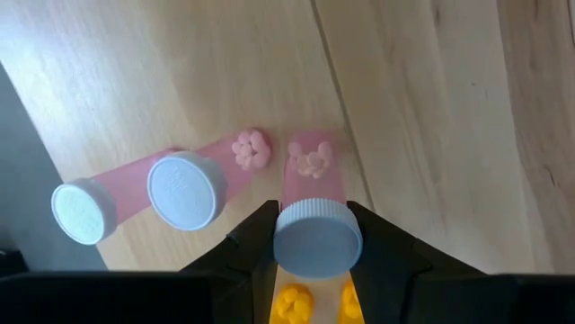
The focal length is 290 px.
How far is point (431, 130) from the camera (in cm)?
25.9
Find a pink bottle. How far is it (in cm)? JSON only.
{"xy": [318, 241], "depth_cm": 8.1}
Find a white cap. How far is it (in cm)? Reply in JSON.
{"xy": [186, 180], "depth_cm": 9.2}
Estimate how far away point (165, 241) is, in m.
0.190
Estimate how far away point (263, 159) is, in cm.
14.8
